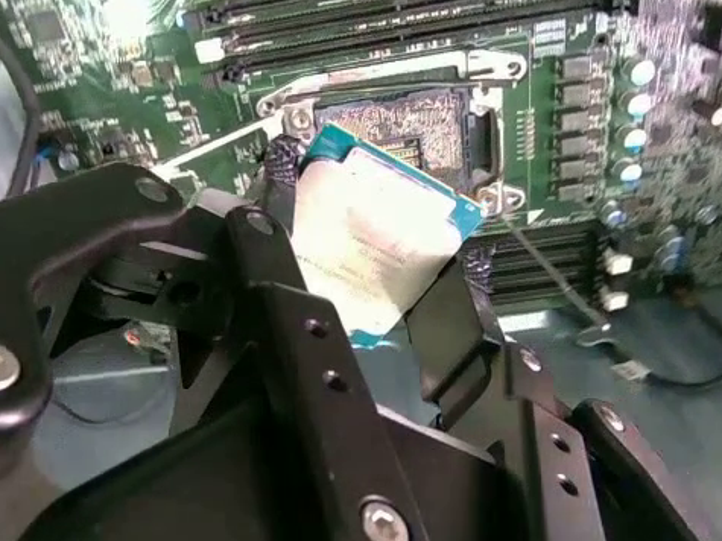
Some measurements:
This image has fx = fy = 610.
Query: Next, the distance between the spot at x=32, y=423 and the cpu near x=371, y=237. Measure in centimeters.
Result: 9.4
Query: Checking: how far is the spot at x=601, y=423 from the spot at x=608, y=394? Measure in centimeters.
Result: 15.6
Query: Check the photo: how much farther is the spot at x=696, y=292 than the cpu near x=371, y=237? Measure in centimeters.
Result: 14.8
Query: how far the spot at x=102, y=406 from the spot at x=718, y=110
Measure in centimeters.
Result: 29.2
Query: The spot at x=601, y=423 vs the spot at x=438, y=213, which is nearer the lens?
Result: spot at x=601, y=423
